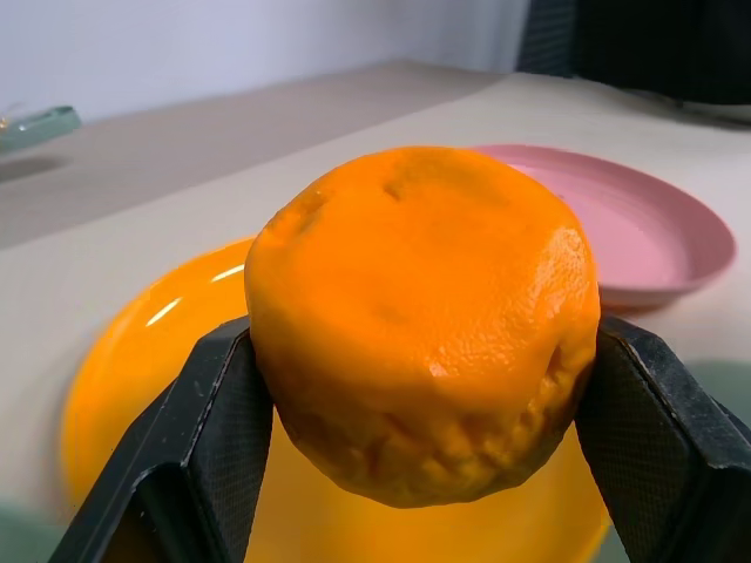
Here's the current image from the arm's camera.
- Verify: width of the orange-yellow blocky toy food > 46 mm?
- yes
- Could you estimate how far the orange-yellow blocky toy food is from the camera?
- Its depth is about 71 mm.
